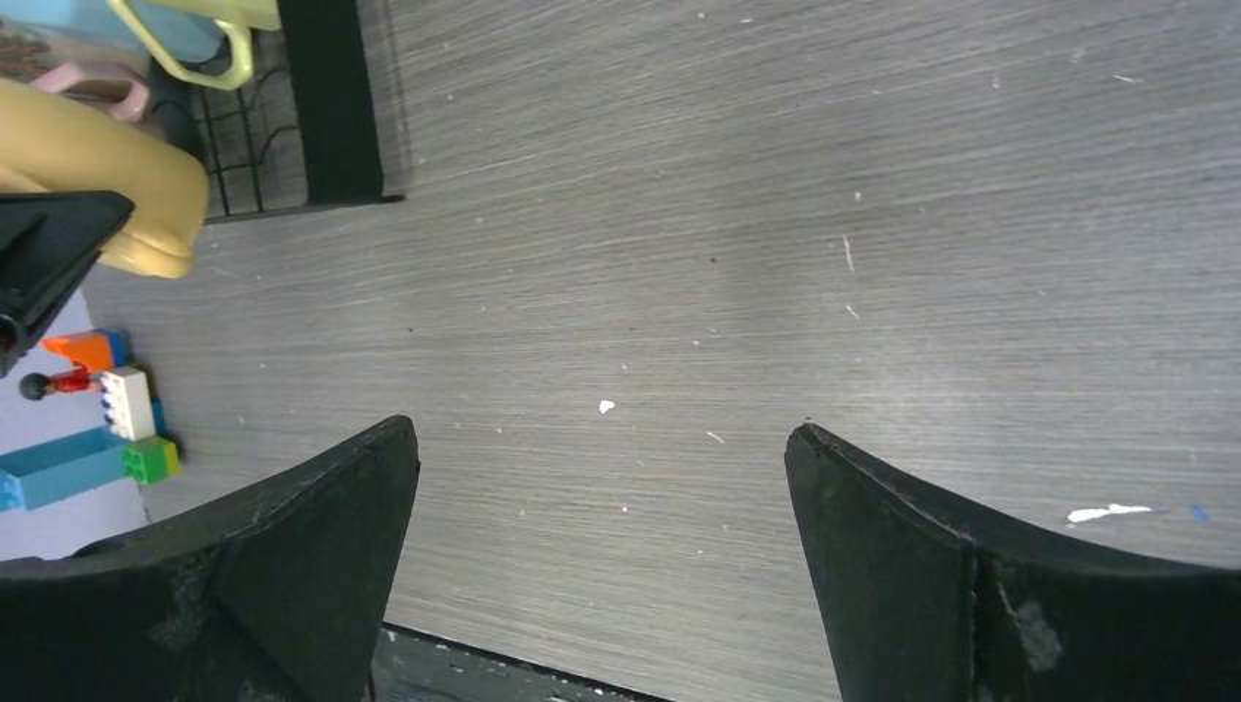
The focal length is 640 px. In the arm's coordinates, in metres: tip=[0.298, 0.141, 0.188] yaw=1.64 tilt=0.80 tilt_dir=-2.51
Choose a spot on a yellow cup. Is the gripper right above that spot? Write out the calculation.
Yellow cup: at (70, 149)
Spot straight below the gripper: (785, 325)
Gap right in the picture ≈ -0.322 m
Gap up in the picture ≈ 0.084 m
Picture right, in the arm's axes = (cos(yaw), sin(yaw)) = (cos(1.64), sin(1.64)) = (-0.069, 0.998)
Picture up, in the arm's axes = (-sin(yaw), cos(yaw)) = (-0.998, -0.069)
Move = gap right · picture right + gap up · picture up = -0.322 · (-0.069, 0.998) + 0.084 · (-0.998, -0.069) = (-0.062, -0.327) m
New position = tip + move = (0.298, 0.141) + (-0.062, -0.327) = (0.236, -0.186) m
Length of the move = √((-0.062)² + (-0.327)²) = 0.333 m
Lined up (within 0.02 m)? 0.333 ≥ 0.02, so no
